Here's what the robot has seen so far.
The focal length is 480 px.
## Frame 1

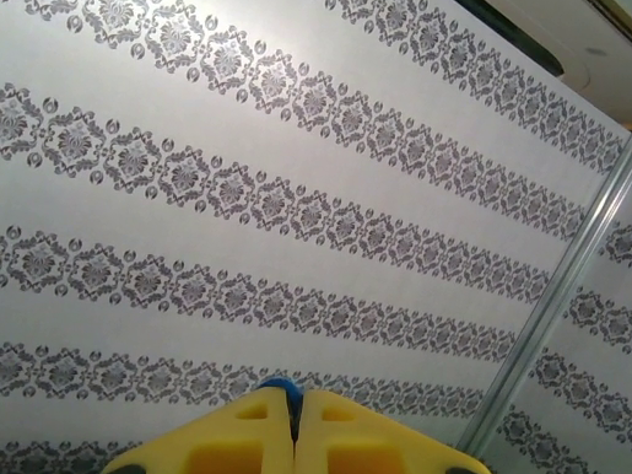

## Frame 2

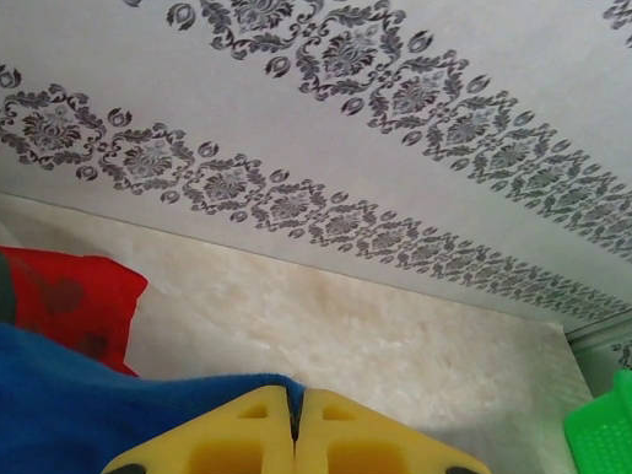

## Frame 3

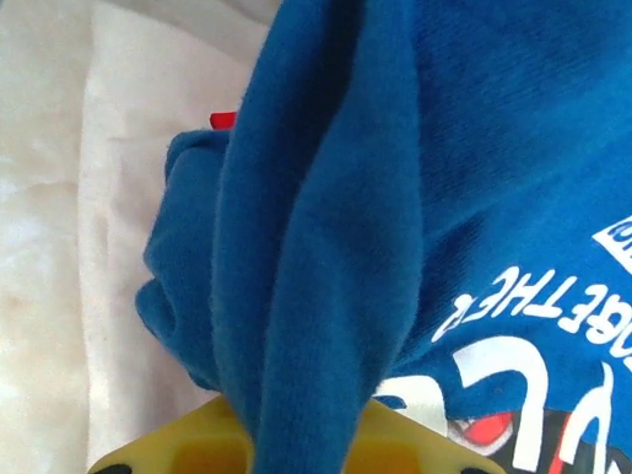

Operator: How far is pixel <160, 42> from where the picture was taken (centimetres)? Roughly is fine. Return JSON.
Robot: {"result_cm": 20}
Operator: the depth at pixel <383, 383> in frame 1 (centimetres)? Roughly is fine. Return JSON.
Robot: {"result_cm": 84}
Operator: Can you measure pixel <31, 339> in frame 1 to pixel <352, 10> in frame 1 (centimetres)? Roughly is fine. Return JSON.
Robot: {"result_cm": 52}
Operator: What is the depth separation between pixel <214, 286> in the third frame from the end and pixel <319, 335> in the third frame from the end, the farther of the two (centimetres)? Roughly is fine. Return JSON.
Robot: {"result_cm": 12}
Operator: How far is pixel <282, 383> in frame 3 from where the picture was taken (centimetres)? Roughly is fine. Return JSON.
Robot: {"result_cm": 6}
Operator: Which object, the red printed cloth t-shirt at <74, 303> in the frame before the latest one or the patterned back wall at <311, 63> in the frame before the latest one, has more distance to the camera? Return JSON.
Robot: {"result": "patterned back wall"}
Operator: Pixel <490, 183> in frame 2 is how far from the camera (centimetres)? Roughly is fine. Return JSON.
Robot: {"result_cm": 41}
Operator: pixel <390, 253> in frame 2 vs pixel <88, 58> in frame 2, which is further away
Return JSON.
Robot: {"result": "pixel <390, 253> in frame 2"}
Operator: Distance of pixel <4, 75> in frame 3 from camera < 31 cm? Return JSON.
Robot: {"result": true}
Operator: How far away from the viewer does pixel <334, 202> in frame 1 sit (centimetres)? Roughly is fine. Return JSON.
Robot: {"result_cm": 65}
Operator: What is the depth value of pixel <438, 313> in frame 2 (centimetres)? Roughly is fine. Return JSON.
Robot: {"result_cm": 59}
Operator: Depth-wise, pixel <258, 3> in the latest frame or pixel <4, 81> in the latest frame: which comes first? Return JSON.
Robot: {"result": "pixel <4, 81> in the latest frame"}
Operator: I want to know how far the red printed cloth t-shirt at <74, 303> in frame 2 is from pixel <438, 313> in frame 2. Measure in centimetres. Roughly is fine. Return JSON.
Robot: {"result_cm": 45}
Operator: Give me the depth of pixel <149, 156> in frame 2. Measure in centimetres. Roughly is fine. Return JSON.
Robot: {"result_cm": 31}
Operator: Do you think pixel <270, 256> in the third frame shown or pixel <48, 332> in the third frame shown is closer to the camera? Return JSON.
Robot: {"result": "pixel <270, 256> in the third frame shown"}
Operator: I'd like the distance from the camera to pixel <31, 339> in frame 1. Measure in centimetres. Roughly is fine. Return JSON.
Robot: {"result_cm": 52}
